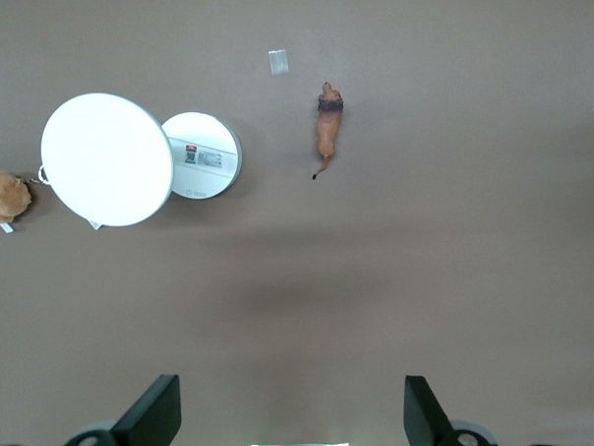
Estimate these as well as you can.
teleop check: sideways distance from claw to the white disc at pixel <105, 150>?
Left: 0.178 m
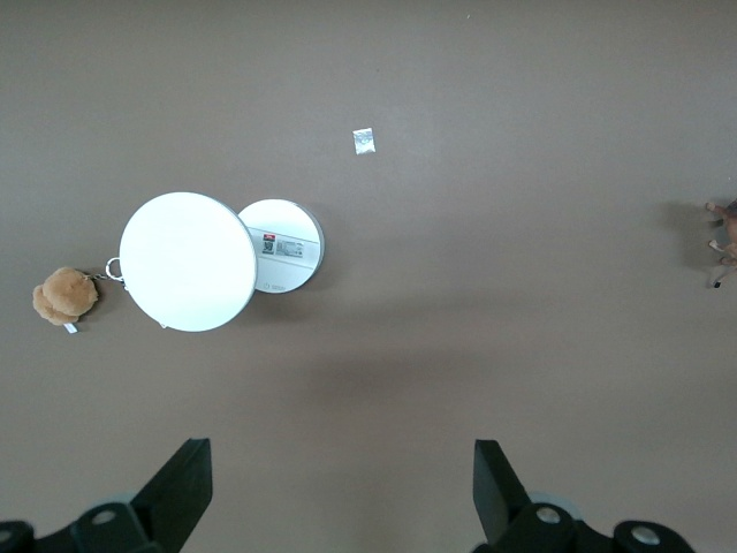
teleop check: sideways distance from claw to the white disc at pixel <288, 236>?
Left: 0.095 m
